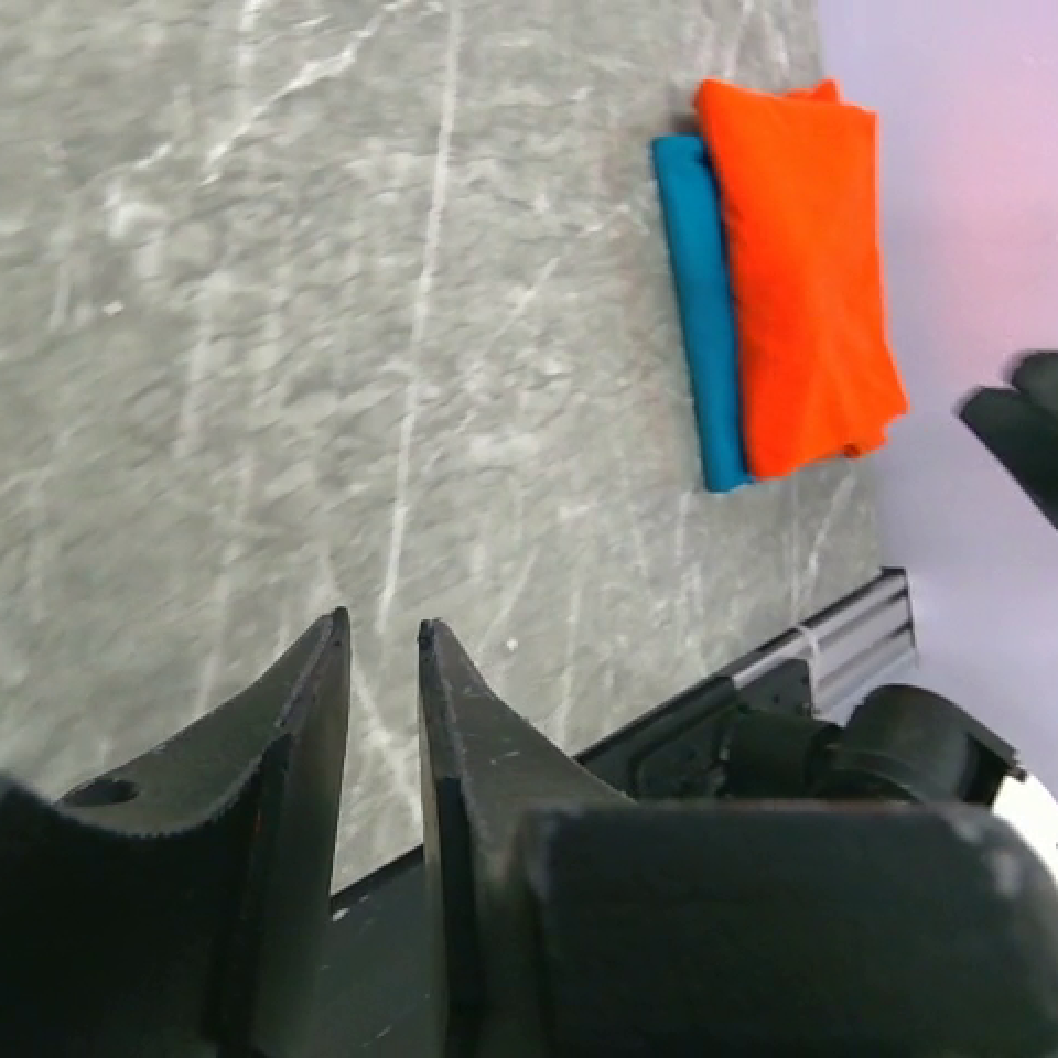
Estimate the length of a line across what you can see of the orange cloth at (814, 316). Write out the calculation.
Physical size ≈ 22.5 cm
Edges: (783, 98), (835, 454)
Size in pixels = √((835 − 783)² + (454 − 98)²) = 360 px
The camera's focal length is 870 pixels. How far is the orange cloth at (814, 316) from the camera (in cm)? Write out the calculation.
Depth = focal length × physical size / size in pixels = 870 × 22.5 / 360 = 54.4 cm
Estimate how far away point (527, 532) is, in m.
0.45
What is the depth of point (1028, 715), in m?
0.69
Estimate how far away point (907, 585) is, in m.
0.73
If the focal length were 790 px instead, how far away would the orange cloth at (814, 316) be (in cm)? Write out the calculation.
Depth = focal length × physical size / size in pixels = 790 × 22.5 / 360 = 49.4 cm
